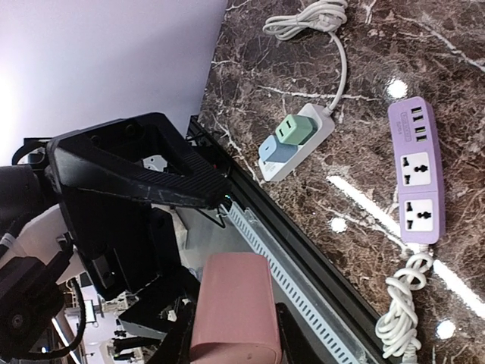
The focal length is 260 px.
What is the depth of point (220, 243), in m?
0.674
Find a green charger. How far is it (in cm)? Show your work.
Pixel: (297, 129)
Endpoints: (276, 129), (316, 129)
Size in pixels = 316 - 276 = 40 px
Real size ~ 5.6 cm
Depth = focal length * real size / size in pixels = 260 * 5.6 / 40 = 36.4 cm
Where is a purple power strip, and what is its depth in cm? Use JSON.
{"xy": [411, 115], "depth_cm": 23.1}
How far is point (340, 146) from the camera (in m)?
0.353
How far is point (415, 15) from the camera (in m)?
0.224
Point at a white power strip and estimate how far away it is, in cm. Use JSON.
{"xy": [275, 171], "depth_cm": 43.6}
